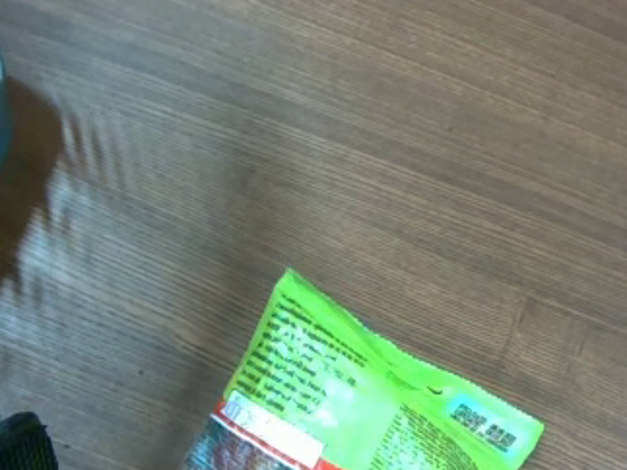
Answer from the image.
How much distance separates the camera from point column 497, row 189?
13.9 in
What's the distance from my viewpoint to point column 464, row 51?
14.9 in
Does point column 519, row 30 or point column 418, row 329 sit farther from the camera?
Point column 519, row 30
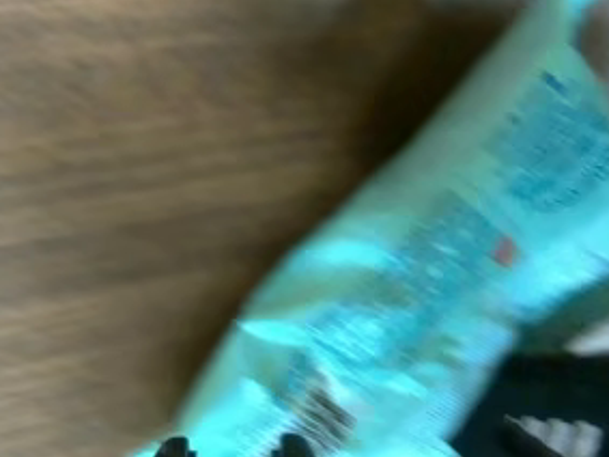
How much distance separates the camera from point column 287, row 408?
5.5 in
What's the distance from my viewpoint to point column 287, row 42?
5.3 in
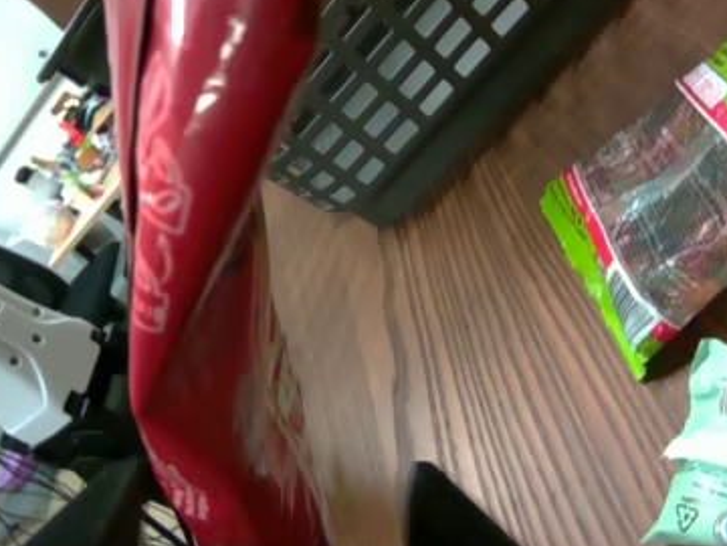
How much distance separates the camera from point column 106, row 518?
2.8 in
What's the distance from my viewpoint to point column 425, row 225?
19.6 in
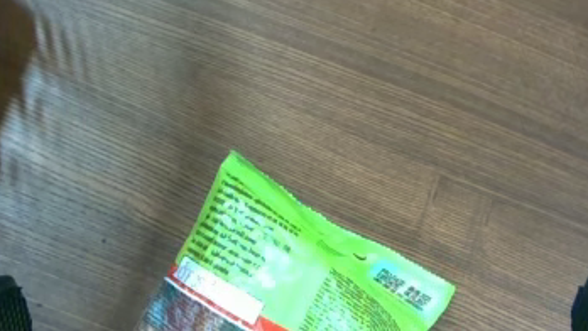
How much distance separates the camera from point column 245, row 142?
13.1 in
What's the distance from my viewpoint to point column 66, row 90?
12.8 in
